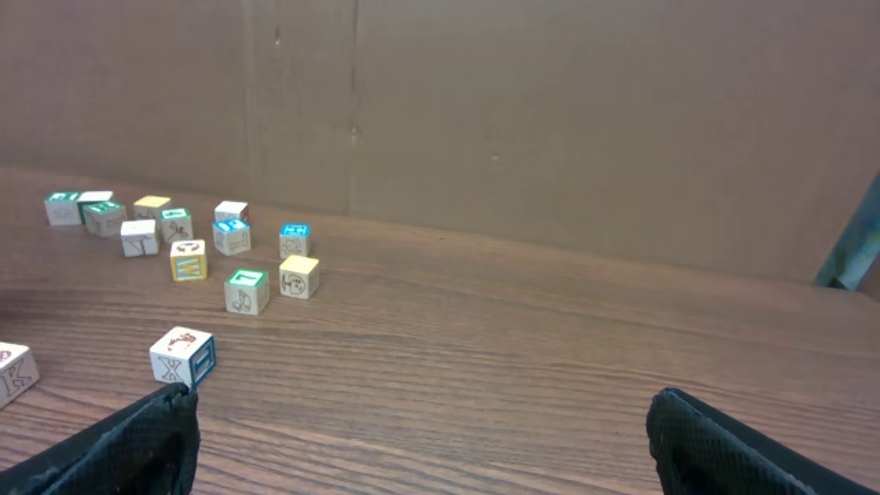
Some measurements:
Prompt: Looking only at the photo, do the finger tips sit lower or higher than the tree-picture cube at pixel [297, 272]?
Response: lower

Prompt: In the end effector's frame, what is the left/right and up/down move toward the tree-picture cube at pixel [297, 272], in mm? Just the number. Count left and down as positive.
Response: 136, 132

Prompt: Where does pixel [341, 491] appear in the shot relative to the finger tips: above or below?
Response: below

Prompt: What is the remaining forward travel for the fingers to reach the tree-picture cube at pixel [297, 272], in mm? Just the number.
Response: 309

